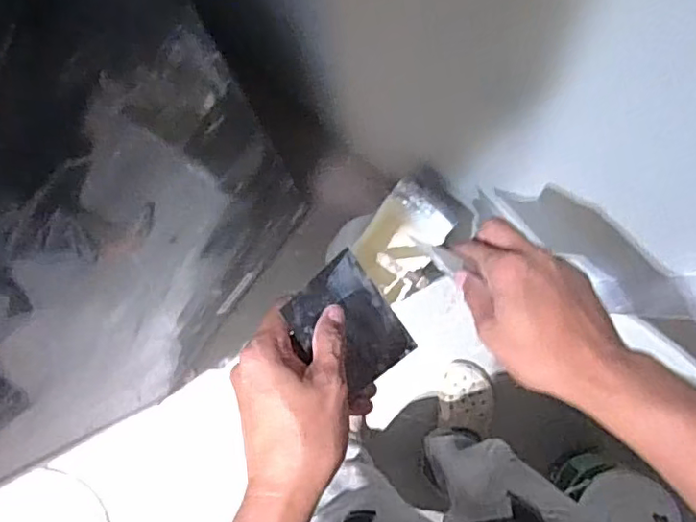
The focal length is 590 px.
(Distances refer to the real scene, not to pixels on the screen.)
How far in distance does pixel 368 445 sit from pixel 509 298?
91.9cm

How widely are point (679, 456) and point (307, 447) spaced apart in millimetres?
210

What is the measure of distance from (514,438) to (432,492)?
7.78 inches

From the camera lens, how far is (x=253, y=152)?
102.3 cm

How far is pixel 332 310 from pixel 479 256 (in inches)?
4.43

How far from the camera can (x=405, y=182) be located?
0.848m

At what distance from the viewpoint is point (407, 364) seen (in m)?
1.287

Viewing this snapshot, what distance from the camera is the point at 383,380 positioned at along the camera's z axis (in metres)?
1.298

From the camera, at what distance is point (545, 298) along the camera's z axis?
396 mm

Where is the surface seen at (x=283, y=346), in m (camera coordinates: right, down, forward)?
(-0.042, 0.056, 0.385)

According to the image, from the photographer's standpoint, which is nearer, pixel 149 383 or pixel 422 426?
pixel 149 383

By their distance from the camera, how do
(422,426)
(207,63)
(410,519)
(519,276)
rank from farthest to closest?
(422,426) > (207,63) > (410,519) > (519,276)

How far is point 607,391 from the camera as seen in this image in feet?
1.193

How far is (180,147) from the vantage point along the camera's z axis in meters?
0.997

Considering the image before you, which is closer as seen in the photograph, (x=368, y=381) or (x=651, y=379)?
(x=651, y=379)

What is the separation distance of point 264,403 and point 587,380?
200 millimetres

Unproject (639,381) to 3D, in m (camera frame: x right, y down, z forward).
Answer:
(0.175, 0.072, 0.361)

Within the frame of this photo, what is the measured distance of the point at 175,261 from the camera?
104.7cm

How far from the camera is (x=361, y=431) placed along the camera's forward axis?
1233 mm

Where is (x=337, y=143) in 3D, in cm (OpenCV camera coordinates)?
(-2.3, -25.2, 126.1)

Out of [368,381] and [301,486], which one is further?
[368,381]

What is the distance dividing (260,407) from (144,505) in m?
1.112

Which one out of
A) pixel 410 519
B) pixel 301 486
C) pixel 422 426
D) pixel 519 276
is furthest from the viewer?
pixel 422 426
